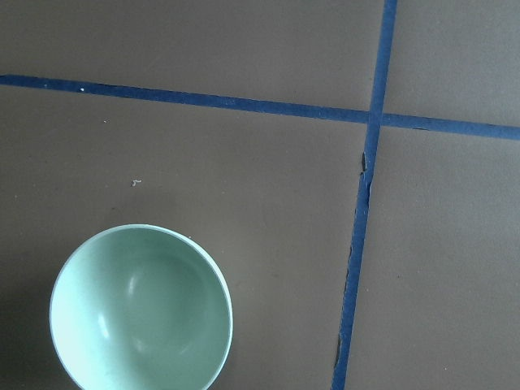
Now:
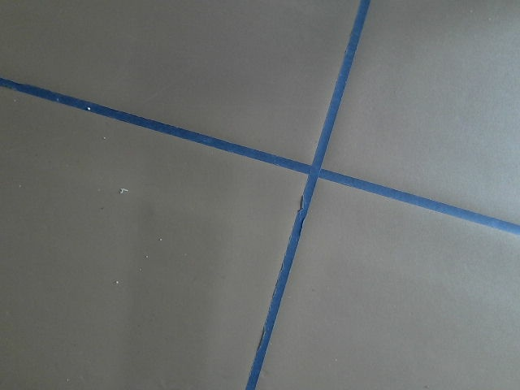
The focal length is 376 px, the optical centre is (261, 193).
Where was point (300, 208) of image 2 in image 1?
[363, 169]
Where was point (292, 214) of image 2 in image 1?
[354, 179]
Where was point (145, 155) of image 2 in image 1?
[155, 134]
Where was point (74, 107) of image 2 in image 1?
[65, 91]
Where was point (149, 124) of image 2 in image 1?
[155, 95]
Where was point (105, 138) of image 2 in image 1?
[106, 122]
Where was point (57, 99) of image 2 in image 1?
[45, 85]
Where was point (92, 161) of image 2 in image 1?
[94, 152]
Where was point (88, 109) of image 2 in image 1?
[81, 90]
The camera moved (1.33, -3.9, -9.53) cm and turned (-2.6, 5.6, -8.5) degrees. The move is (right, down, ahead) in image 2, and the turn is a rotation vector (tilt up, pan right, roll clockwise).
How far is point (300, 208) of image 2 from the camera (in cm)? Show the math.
In image 1: (363, 169)
Lens distortion: small
Without the rotation = (363, 169) rotated by (2.6, -5.6, 8.5) degrees = (328, 165)
Shift in y = 165 - 208 = -43 px
Pixels from centre = 165 - 193 = -28 px
Depth = (focal length * move down - pixels from centre * move ahead) / shift = (376 * (-3.9) - (-28) * (-9.53)) / (-43) = (-1466.4 - 266.84) / (-43) = -1733.24 / (-43) = 40.3 cm
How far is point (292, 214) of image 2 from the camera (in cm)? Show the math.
In image 1: (354, 179)
Lens distortion: small
Without the rotation = (354, 179) rotated by (2.6, -5.6, 8.5) degrees = (318, 173)
Shift in y = 173 - 214 = -41 px
Pixels from centre = 173 - 193 = -20 px
Depth = (focal length * move down - pixels from centre * move ahead) / shift = (376 * (-3.9) - (-20) * (-9.53)) / (-41) = (-1466.4 - 190.6) / (-41) = -1657 / (-41) = 40.4 cm
